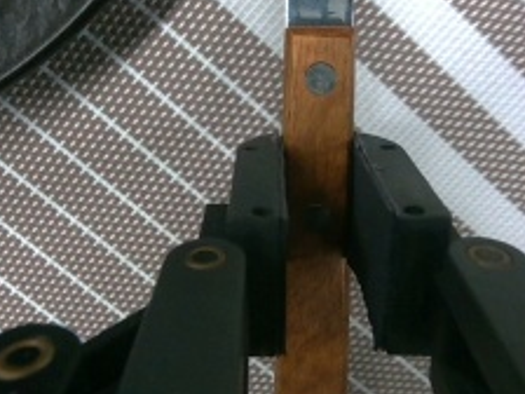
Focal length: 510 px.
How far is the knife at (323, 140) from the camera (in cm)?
9.3
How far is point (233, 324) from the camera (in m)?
0.056
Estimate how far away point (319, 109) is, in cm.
9.2
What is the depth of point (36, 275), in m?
0.134
